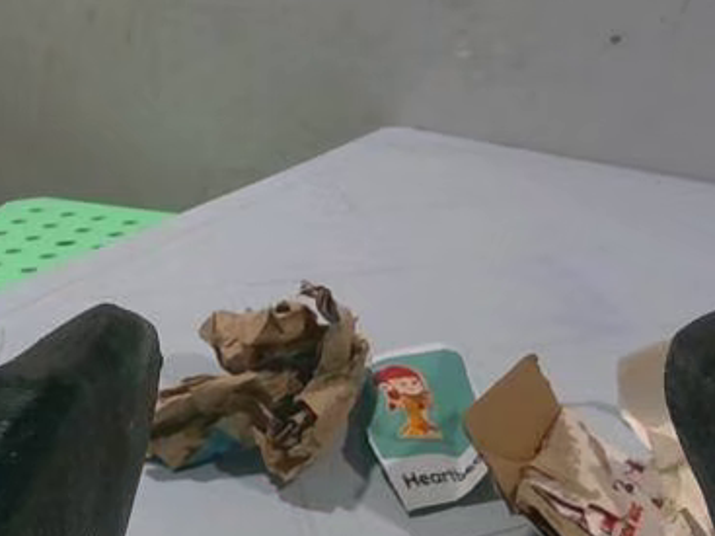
Depth reading at point (139, 227)?
87.9 cm
Is the distance from the camera to point (486, 102) smaller than the distance from the camera to point (20, 326)? True or false?
false
Distance from camera to point (4, 505): does it exceed 4.1 cm? True or false?
true
Point (388, 203) closer than 100 cm to the lens? True or false?
true
Camera-wise, point (84, 460) or point (626, 158), which is closer?
point (84, 460)
Kindly provide the distance between point (388, 203) and point (84, 460).
56.6 cm
Point (139, 227) is how far from point (626, 158)?
54.1 cm
